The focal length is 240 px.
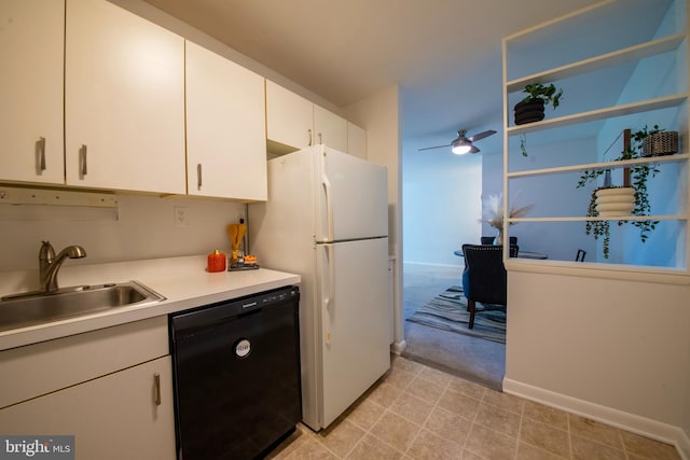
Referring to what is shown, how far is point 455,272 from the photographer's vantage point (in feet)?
19.7

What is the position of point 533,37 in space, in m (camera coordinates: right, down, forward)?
(1.30, -1.33, 1.64)

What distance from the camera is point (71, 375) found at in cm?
77

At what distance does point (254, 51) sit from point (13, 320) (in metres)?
2.03

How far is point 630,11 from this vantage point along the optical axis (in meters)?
1.45

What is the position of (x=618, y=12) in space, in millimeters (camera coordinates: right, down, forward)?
(1665, -1326, 1445)

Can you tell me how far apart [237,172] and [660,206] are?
8.99 feet

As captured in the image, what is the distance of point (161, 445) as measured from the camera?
3.06 ft

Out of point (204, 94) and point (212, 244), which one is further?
point (212, 244)

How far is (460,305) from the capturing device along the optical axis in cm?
356

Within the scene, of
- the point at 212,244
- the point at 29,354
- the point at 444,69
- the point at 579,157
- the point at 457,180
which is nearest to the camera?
the point at 29,354

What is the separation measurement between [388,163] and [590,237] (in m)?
3.89

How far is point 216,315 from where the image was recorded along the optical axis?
1.04 metres

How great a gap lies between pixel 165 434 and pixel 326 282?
2.95 ft

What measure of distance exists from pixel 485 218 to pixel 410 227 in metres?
2.55

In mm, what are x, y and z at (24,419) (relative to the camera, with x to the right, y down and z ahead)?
(-956, 566, 708)

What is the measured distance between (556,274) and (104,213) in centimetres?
272

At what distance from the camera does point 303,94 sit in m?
2.25

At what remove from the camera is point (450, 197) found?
6.33m

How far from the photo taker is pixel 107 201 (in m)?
1.26

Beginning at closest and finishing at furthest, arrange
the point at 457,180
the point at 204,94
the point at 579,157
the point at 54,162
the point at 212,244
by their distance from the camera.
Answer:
the point at 54,162 < the point at 204,94 < the point at 212,244 < the point at 579,157 < the point at 457,180

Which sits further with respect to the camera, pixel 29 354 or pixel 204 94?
pixel 204 94

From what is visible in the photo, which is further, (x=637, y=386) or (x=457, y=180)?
(x=457, y=180)
